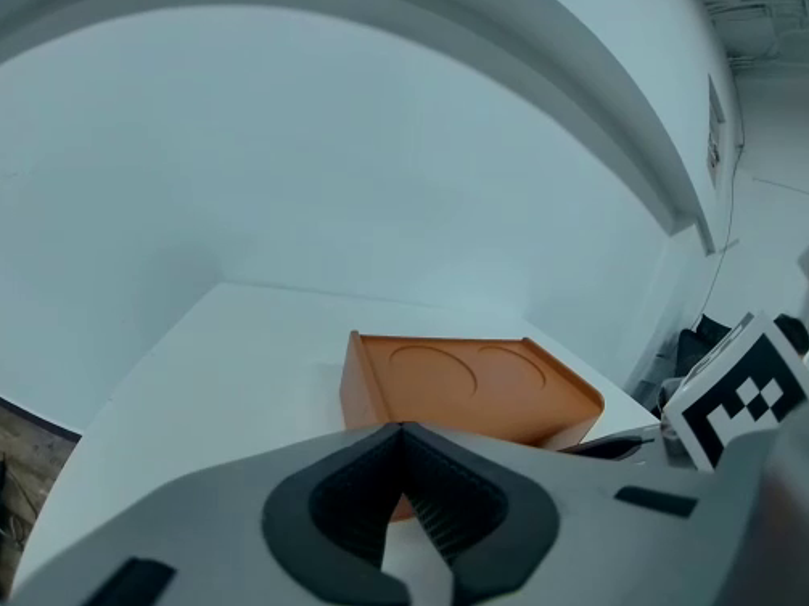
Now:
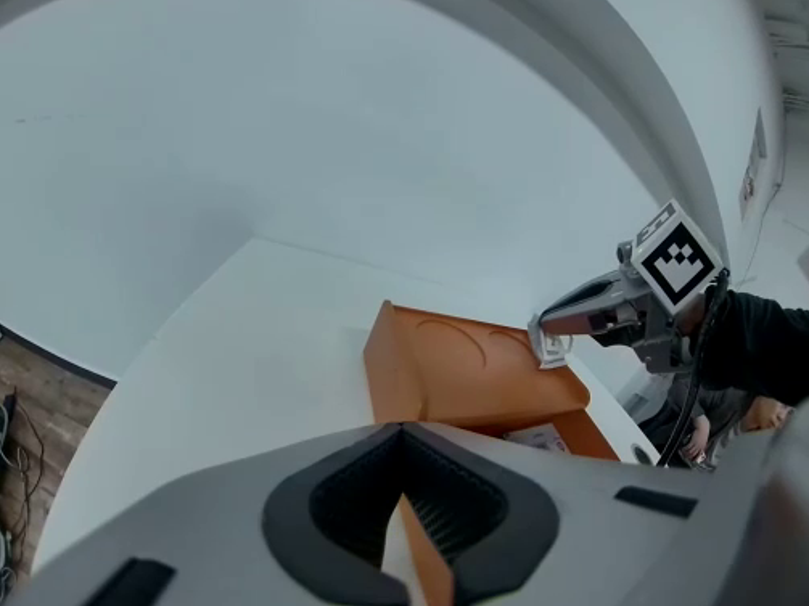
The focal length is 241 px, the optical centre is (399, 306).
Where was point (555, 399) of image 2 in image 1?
[561, 411]
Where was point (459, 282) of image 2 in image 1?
[441, 299]
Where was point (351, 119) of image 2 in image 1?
[307, 147]
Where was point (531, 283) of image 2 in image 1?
[516, 289]
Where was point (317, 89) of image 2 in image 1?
[270, 120]
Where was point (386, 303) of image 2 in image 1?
[354, 333]
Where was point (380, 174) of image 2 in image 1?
[343, 199]
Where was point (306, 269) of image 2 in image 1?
[276, 305]
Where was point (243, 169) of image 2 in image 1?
[205, 210]
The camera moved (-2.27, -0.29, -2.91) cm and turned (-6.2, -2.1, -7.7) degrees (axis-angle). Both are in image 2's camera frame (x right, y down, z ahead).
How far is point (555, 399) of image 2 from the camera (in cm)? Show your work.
Match in image 1: (561, 411)
Lens distortion: too large to triangulate
Depth by eye ≈ 23.0 cm
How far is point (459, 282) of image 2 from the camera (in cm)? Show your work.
Match in image 1: (441, 299)
Lens distortion: small
Without the rotation = (441, 299) rotated by (6.2, 2.1, 7.7) degrees = (453, 279)
Parallax in x = 453 - 459 = -6 px, too small to triangulate
Depth by eye ≈ 62.8 cm
